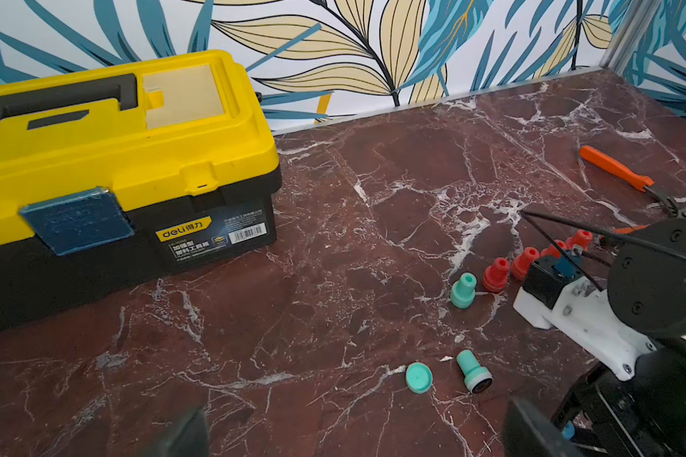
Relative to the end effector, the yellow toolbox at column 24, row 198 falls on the left.
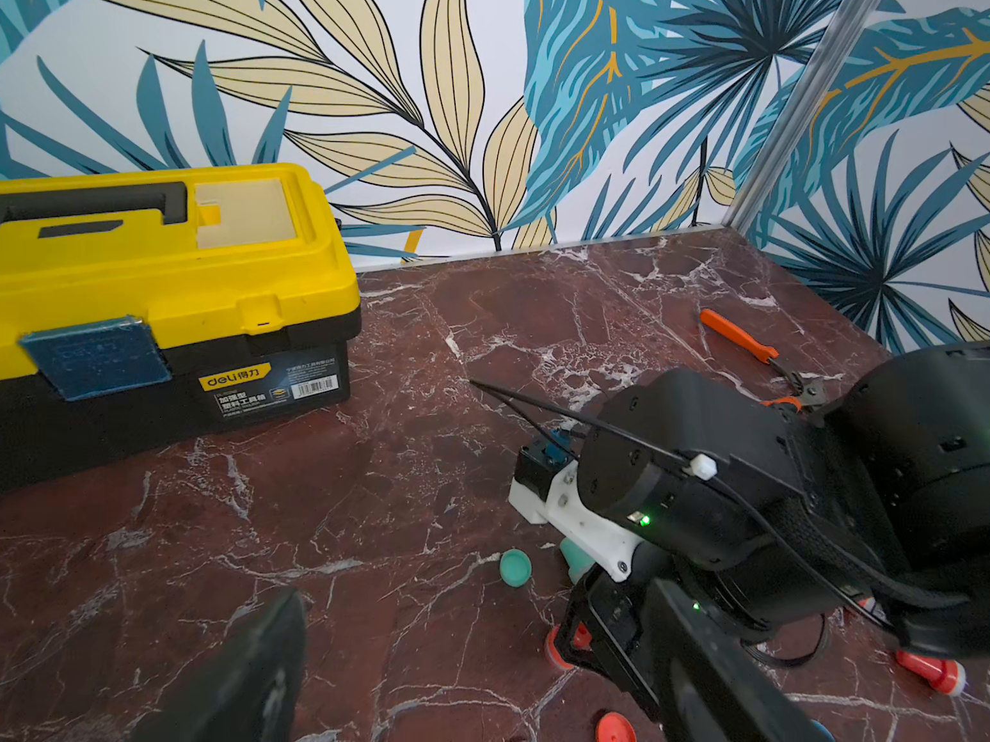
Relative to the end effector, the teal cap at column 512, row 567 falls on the right.
